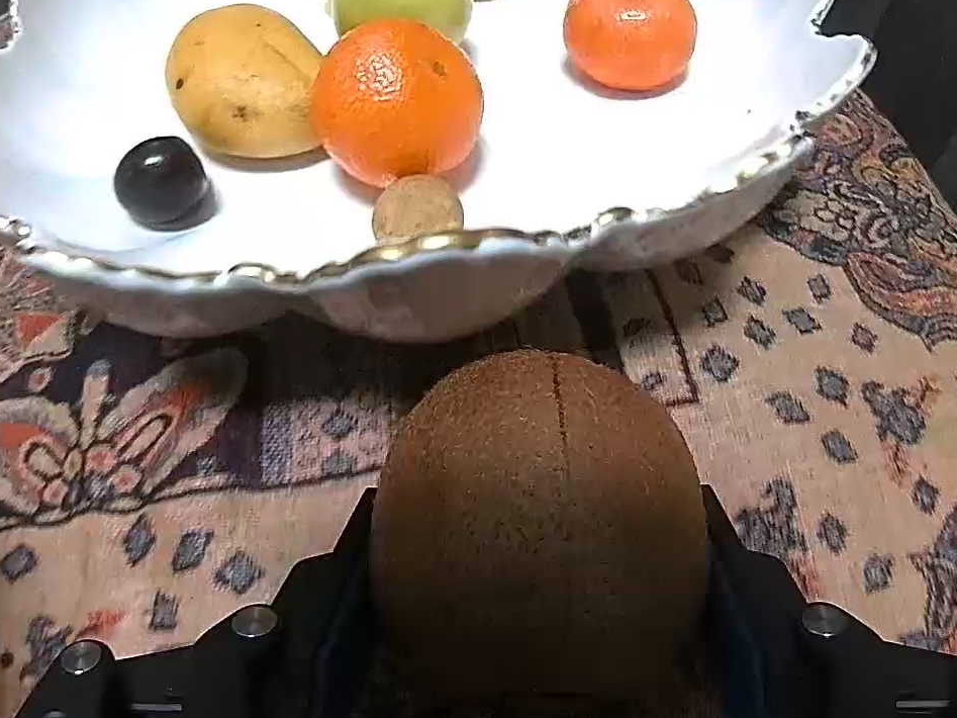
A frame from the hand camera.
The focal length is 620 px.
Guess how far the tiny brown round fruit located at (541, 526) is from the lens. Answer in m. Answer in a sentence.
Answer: The tiny brown round fruit located at (541, 526) is at a depth of 0.079 metres.
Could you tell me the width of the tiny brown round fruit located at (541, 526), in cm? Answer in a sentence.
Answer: For the tiny brown round fruit located at (541, 526), the width is 5.0 centimetres.
